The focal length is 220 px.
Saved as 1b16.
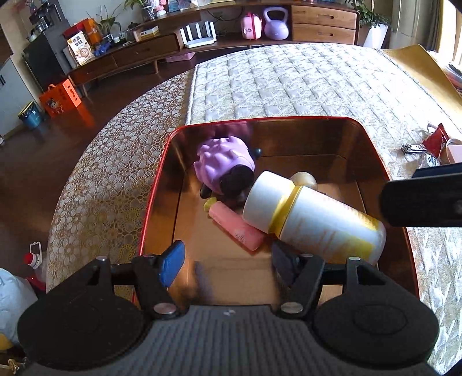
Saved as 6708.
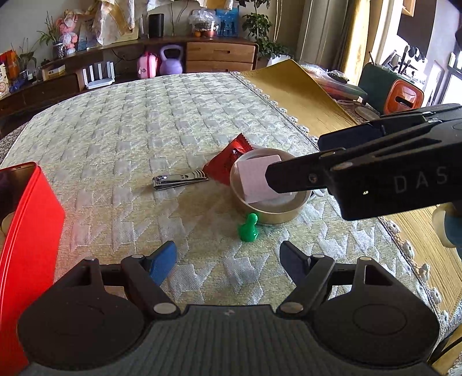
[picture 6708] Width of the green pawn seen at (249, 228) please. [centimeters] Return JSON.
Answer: {"estimate_cm": 1.5}
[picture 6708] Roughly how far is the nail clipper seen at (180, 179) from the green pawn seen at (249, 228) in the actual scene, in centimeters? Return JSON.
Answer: {"estimate_cm": 8.6}
